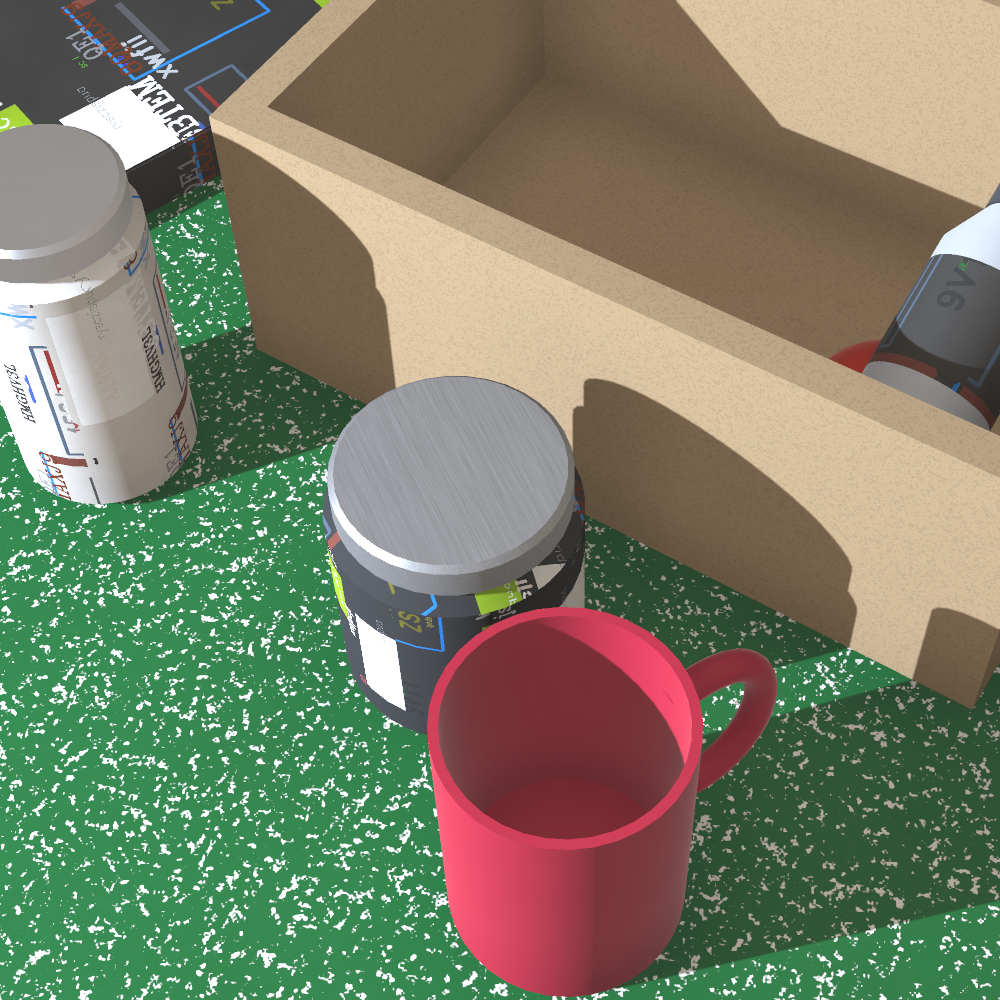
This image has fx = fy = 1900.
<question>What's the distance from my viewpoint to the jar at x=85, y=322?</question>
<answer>about 61.2 cm</answer>
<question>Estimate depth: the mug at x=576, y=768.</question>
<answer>about 61.2 cm</answer>
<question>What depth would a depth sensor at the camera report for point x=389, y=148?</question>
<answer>about 72.7 cm</answer>
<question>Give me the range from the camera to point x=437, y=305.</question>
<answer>about 64.2 cm</answer>
